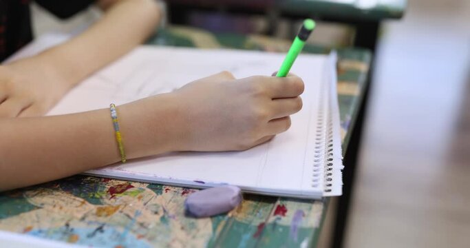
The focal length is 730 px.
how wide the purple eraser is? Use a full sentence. For the purple eraser, the width is 0.8 inches.
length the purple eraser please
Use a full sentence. In the real world, the longest dimension of the purple eraser is about 1.7 inches.
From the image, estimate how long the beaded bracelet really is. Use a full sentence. A ruler laid along the beaded bracelet would read about 1.9 inches.
